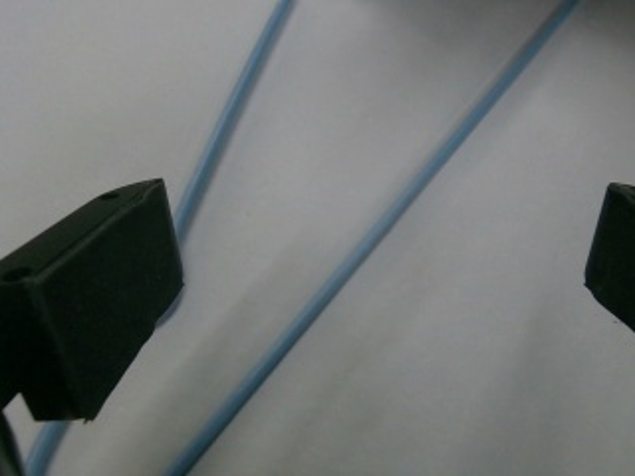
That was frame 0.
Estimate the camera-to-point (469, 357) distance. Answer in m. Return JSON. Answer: {"result_m": 0.136}
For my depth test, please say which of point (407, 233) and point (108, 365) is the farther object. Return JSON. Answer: {"result": "point (407, 233)"}
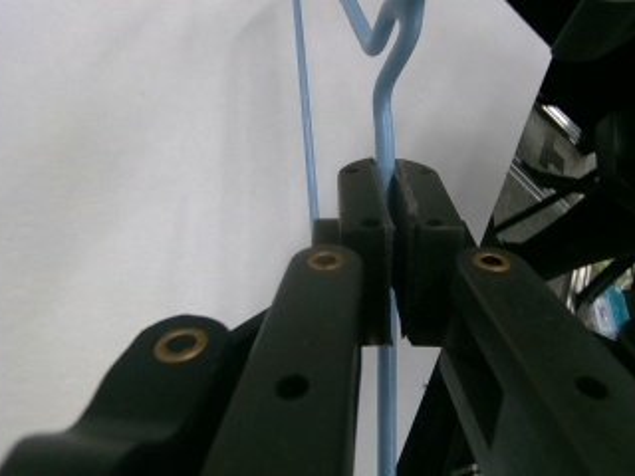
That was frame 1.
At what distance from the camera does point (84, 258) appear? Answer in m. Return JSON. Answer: {"result_m": 0.205}
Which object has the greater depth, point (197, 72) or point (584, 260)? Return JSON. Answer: {"result": "point (584, 260)"}
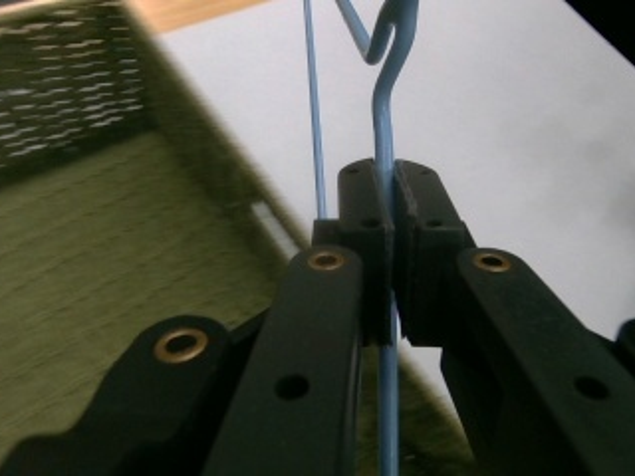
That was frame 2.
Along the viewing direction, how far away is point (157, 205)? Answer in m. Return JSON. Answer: {"result_m": 0.339}
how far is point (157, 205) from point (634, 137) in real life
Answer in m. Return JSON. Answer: {"result_m": 0.558}
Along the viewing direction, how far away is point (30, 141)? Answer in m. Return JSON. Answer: {"result_m": 0.323}
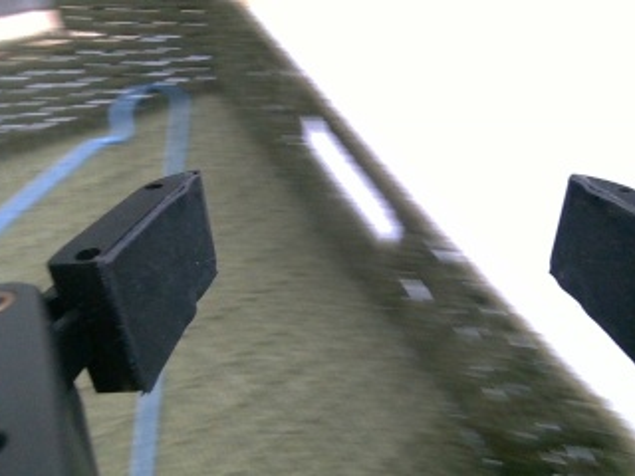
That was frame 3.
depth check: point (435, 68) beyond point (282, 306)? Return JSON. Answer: {"result": true}
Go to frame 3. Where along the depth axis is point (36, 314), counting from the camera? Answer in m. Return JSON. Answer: {"result_m": 0.066}
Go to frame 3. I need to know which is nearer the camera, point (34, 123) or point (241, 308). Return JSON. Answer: {"result": "point (241, 308)"}
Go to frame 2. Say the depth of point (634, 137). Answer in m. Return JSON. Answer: {"result_m": 0.508}
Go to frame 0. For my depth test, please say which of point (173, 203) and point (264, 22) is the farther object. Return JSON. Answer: {"result": "point (264, 22)"}
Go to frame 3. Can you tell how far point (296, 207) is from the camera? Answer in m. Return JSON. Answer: {"result_m": 0.302}
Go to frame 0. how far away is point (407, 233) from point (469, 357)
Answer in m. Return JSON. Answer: {"result_m": 0.047}
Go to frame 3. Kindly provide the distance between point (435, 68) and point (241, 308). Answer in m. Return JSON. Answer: {"result_m": 0.291}
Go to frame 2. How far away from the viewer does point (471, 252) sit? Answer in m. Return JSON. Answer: {"result_m": 0.081}
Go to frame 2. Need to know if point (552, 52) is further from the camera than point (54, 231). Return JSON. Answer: {"result": true}
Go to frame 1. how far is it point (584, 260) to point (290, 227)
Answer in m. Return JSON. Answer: {"result_m": 0.397}
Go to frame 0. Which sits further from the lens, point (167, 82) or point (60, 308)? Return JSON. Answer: {"result": "point (167, 82)"}
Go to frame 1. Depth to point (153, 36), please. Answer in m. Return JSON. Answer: {"result_m": 0.253}
